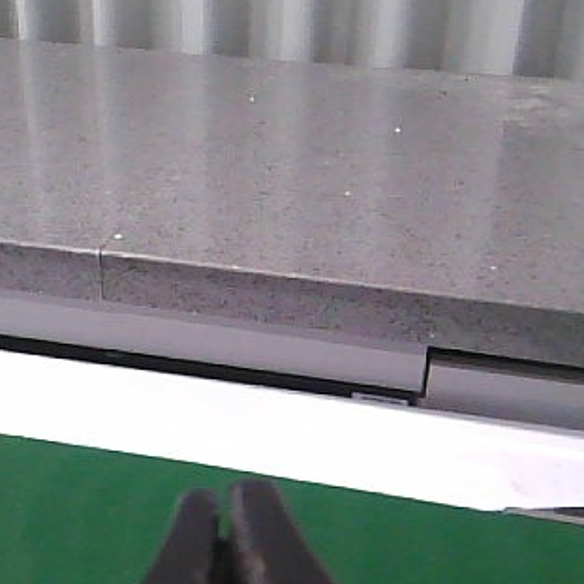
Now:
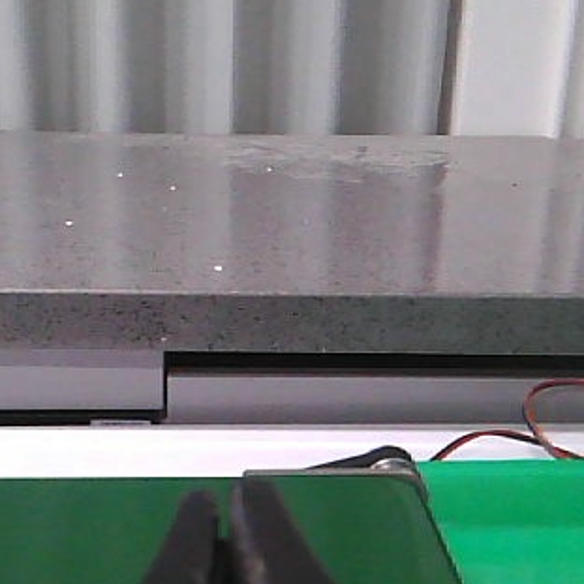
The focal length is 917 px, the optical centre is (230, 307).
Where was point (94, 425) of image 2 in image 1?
[356, 398]
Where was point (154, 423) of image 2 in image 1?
[412, 404]
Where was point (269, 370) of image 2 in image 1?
[532, 374]
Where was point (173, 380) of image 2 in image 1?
[435, 368]
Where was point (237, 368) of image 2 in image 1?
[500, 368]
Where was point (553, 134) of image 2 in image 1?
out of view
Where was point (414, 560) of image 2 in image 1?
out of view
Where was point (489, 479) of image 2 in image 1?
out of view
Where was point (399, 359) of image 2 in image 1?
out of view
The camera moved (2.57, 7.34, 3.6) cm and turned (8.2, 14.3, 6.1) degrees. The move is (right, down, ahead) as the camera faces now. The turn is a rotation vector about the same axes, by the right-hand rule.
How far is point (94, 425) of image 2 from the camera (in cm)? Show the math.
In image 1: (356, 398)
Lens distortion: small
Corrected for the turn = (356, 398) rotated by (-8.2, -14.3, -6.1) degrees = (143, 531)
Disparity in y = 531 - 425 = 106 px
Pixels from centre = 531 - 307 = 224 px
Depth = (focal length · move down - pixels from centre · move ahead) / disparity = (917 · 7.34 - 224 · 3.6) / 106 = (6730.78 - 806.4) / 106 = 5924.38 / 106 = 55.9 cm
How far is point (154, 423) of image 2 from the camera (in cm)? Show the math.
In image 1: (412, 404)
Lens distortion: small
Corrected for the turn = (412, 404) rotated by (-8.2, -14.3, -6.1) degrees = (199, 529)
Disparity in y = 529 - 423 = 106 px
Pixels from centre = 529 - 307 = 222 px
Depth = (focal length · move down - pixels from centre · move ahead) / disparity = (917 · 7.34 - 222 · 3.6) / 106 = (6730.78 - 799.2) / 106 = 5931.58 / 106 = 56.0 cm
